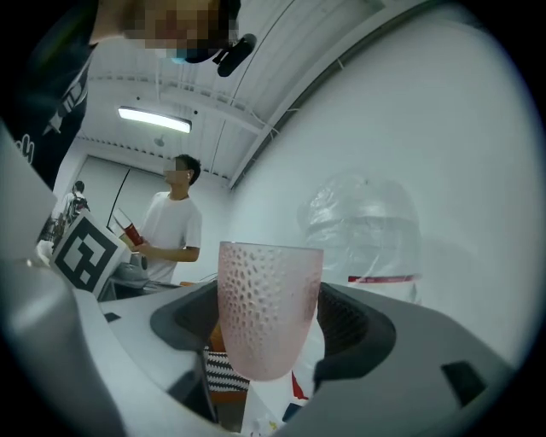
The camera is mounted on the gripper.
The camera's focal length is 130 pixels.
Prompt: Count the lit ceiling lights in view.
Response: One lit ceiling light

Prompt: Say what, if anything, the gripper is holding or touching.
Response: The gripper is holding a pink, textured cup.

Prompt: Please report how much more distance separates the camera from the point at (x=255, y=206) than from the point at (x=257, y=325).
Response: 130.2 centimeters

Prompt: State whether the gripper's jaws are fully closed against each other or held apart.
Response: The jaws are held apart, partly open.

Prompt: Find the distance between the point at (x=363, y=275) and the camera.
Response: 13.9 centimeters

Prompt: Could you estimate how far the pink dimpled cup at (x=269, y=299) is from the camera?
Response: 6.2 centimeters

